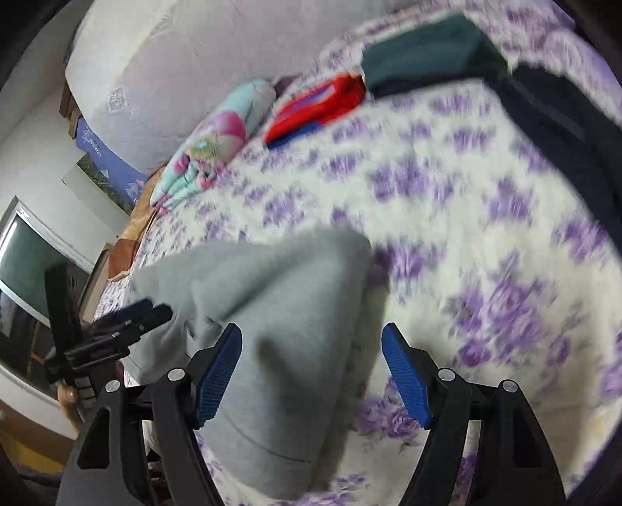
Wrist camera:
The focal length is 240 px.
Question: what depth is pixel (245, 180) at
Answer: The camera sees pixel (245, 180) at a depth of 42.3 cm.

Question: Pick the nearer of pixel (393, 320) and pixel (119, 230).
Answer: Between pixel (119, 230) and pixel (393, 320), the nearer to the camera turns out to be pixel (393, 320).

Question: depth from camera for pixel (425, 333)
Answer: Relative to the camera, pixel (425, 333) sits at a depth of 12.7 cm.

Question: Work out how far pixel (485, 103) is from the camera's viewpoint.
Answer: Pixel (485, 103) lies at roughly 18.6 cm from the camera.

Question: how far pixel (485, 103) from pixel (393, 320)
Answer: Pixel (393, 320) lies at a distance from pixel (485, 103) of about 29.3 cm.

Question: What's the range from the camera to pixel (179, 153)?
Answer: In this image, the depth of pixel (179, 153) is roughly 49.2 cm.

Question: depth of pixel (426, 175)
Answer: Pixel (426, 175) sits 18.8 cm from the camera.

